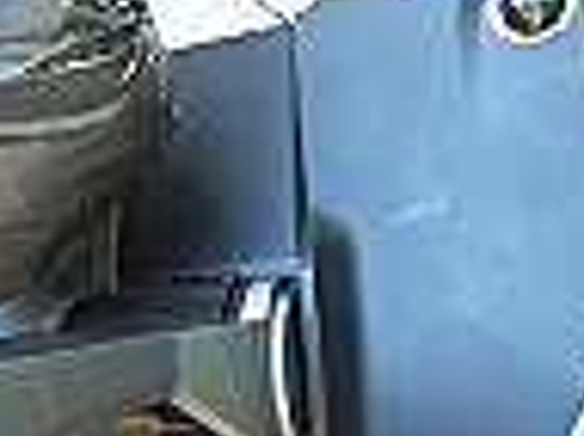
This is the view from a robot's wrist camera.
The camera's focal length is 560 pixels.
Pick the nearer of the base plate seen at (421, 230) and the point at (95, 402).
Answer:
the point at (95, 402)
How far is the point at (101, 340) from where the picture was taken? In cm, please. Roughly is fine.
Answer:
21 centimeters
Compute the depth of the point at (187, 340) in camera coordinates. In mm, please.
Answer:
265 millimeters
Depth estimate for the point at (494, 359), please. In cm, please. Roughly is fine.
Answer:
38 centimeters
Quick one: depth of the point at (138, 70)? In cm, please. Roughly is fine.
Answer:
32 centimeters
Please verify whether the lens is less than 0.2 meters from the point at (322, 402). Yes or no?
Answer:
no
